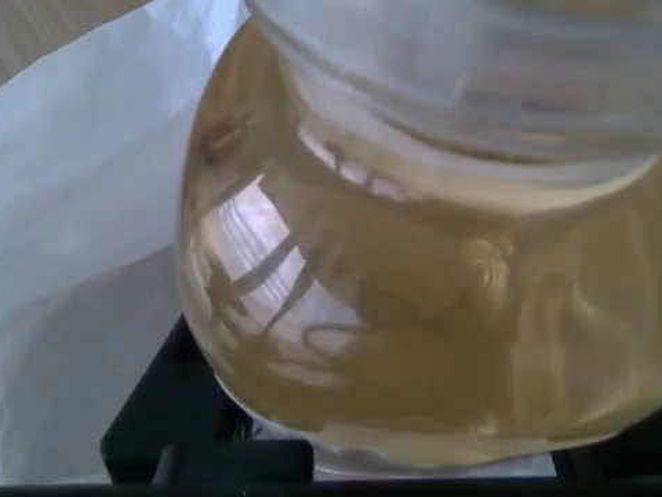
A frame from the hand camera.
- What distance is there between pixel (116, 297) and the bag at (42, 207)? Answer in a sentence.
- A straight line from pixel (116, 297) to the bag at (42, 207) would be 0.045 meters long.
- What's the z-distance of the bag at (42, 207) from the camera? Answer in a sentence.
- Seen from the camera, the bag at (42, 207) lies at a depth of 0.177 meters.
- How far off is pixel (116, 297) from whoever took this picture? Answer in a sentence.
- From the lens, pixel (116, 297) is about 0.187 meters away.
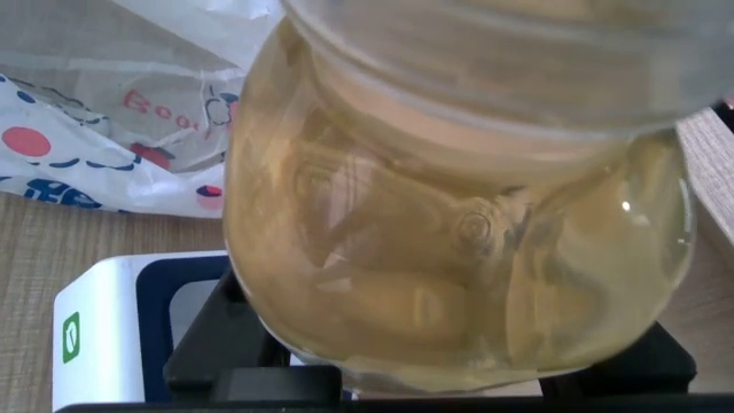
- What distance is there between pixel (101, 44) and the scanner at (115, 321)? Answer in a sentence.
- A straight line from pixel (101, 44) to the scanner at (115, 321) would be 0.207 meters long.
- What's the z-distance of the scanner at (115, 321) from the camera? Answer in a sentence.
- Seen from the camera, the scanner at (115, 321) lies at a depth of 0.134 meters.
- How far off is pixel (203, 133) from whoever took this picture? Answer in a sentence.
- From the lens, pixel (203, 133) is about 0.278 meters away.
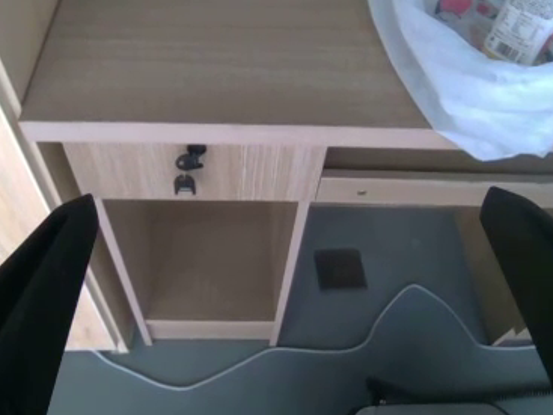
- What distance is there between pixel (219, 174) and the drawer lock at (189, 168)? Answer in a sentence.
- A straight line from pixel (219, 174) to the drawer lock at (189, 168) would be 0.050 meters long.
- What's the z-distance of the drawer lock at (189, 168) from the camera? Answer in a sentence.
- Seen from the camera, the drawer lock at (189, 168) lies at a depth of 0.550 meters.
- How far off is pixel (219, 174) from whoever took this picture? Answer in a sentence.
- From the lens, pixel (219, 174) is about 0.591 meters away.
